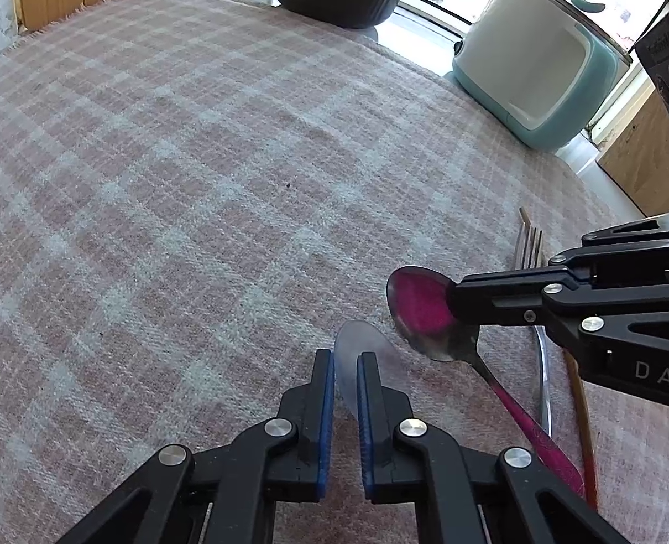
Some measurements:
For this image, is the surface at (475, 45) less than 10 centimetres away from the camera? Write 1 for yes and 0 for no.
0
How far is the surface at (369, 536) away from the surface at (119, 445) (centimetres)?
I'd say 10.0 centimetres.
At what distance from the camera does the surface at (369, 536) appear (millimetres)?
Roughly 102 millimetres from the viewpoint.
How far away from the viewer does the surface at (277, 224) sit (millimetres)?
Maybe 159 millimetres.
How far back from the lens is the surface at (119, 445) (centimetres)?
It's 9.5 centimetres away.
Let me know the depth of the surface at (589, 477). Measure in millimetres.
Around 128 millimetres.
